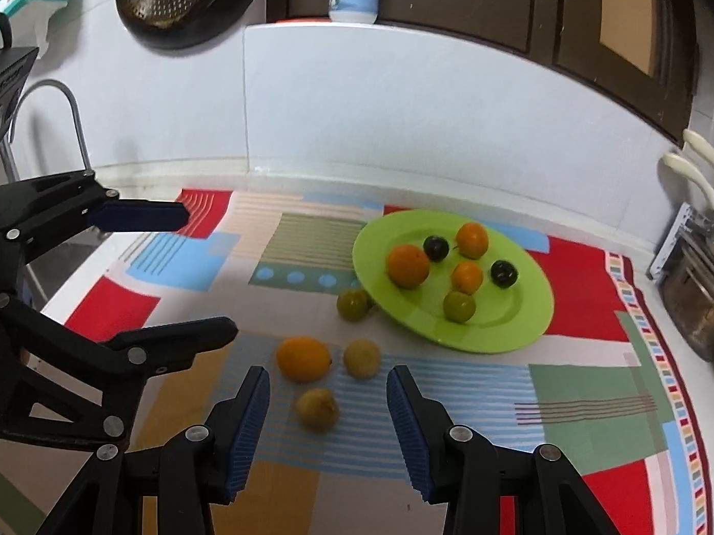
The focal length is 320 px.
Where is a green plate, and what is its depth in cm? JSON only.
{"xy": [509, 319], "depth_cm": 26.1}
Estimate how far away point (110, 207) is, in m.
0.131
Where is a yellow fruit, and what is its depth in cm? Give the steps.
Position in the image: (304, 360)
Edges: (276, 359), (331, 359)
Size in the image = 331 − 276 = 55 px
True size ≈ 3.8 cm
Depth = focal length × true size ÷ size in the image = 320 × 3.8 ÷ 55 = 22.1 cm
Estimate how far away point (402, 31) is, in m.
0.259
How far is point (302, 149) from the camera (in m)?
0.380
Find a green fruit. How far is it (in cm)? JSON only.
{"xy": [458, 304], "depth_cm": 25.1}
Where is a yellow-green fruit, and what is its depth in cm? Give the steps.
Position in the image: (362, 356)
Edges: (361, 339), (361, 379)
Size in the image = 379 − 339 = 40 px
True size ≈ 2.8 cm
Depth = focal length × true size ÷ size in the image = 320 × 2.8 ÷ 40 = 22.4 cm
